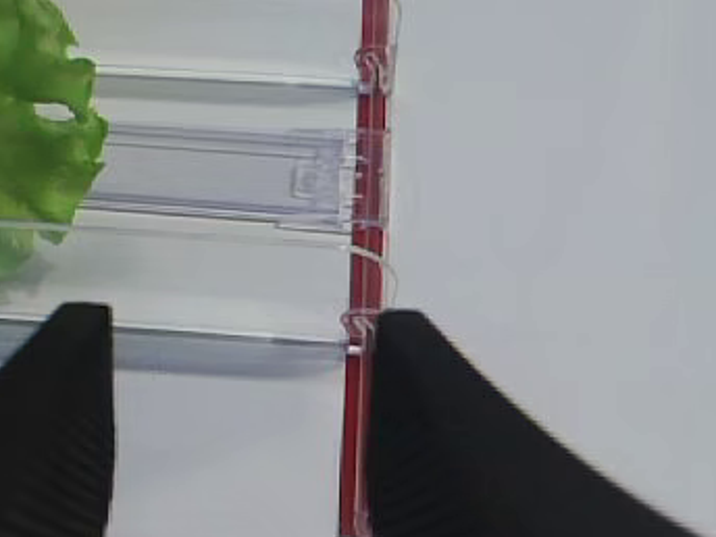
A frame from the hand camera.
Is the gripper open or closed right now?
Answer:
It is open.
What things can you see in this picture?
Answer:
There is a leafy green piece that looks like lettuce, some clear plastic dividers, a red strip and two black gripper fingers.
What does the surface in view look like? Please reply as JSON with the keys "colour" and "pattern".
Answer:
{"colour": "white", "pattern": "plain"}
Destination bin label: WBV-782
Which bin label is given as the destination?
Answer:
The destination bin label is WBV-782.
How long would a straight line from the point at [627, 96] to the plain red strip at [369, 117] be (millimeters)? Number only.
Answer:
93
